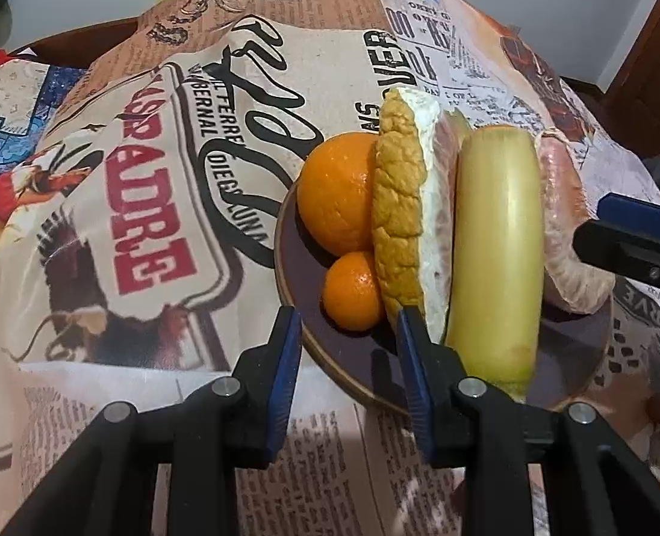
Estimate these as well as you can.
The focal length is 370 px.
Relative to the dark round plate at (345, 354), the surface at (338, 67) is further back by 15.2cm.
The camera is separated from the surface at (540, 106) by 33.3cm.
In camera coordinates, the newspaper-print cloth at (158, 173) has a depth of 19.0cm.
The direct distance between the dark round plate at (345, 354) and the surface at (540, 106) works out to 36.0cm.
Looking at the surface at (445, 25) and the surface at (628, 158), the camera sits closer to the surface at (628, 158).
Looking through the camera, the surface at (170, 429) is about 7.0cm away.
